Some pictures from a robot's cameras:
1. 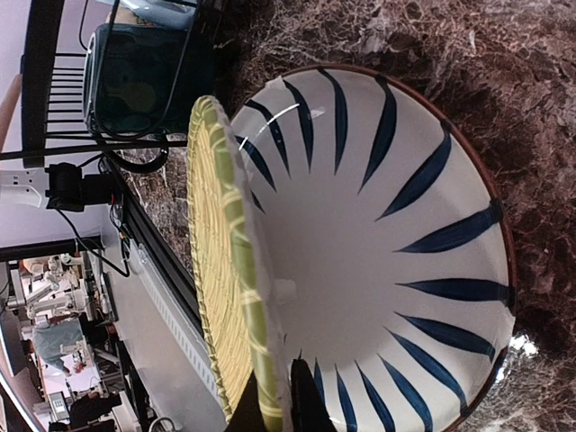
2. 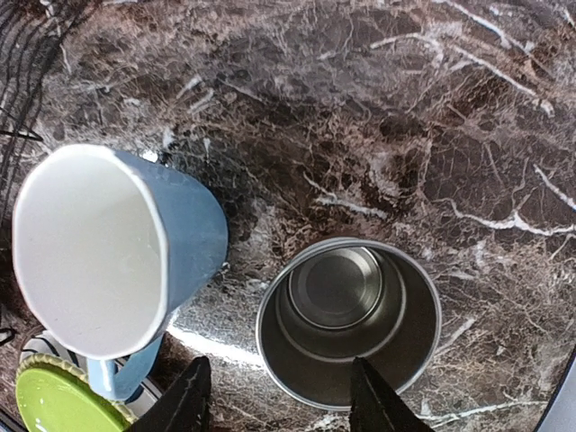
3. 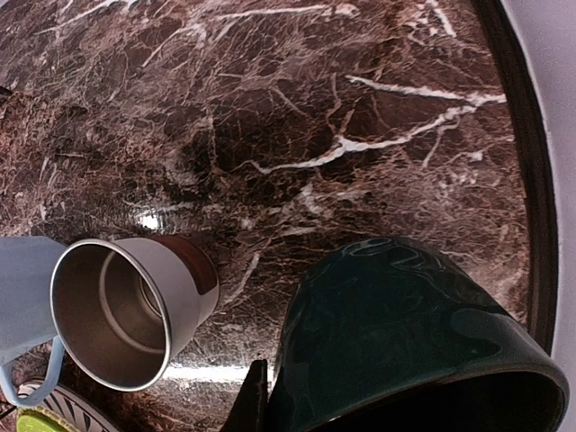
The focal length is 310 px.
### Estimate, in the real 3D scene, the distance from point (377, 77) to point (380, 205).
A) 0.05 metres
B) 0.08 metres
B) 0.08 metres

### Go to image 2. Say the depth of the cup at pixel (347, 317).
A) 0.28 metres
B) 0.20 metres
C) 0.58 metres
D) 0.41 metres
B) 0.20 metres

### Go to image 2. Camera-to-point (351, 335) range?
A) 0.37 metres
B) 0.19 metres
B) 0.19 metres

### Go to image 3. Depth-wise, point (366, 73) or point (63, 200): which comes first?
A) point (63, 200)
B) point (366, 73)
B) point (366, 73)

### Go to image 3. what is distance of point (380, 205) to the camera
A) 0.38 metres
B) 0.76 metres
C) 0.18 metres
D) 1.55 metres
C) 0.18 metres

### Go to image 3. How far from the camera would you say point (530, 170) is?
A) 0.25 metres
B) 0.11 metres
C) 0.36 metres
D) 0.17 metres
D) 0.17 metres

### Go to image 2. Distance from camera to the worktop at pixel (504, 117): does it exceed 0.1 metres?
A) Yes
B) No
A) Yes

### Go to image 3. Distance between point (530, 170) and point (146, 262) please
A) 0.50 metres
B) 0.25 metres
B) 0.25 metres

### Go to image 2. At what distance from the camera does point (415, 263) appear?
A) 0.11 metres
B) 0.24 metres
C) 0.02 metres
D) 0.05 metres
A) 0.11 metres

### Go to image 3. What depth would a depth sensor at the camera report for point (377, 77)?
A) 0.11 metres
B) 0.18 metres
B) 0.18 metres

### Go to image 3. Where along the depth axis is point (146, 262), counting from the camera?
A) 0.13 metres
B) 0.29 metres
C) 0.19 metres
A) 0.13 metres

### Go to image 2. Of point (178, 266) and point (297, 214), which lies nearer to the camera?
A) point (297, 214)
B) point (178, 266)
B) point (178, 266)

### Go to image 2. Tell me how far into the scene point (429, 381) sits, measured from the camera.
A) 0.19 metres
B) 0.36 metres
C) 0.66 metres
A) 0.19 metres

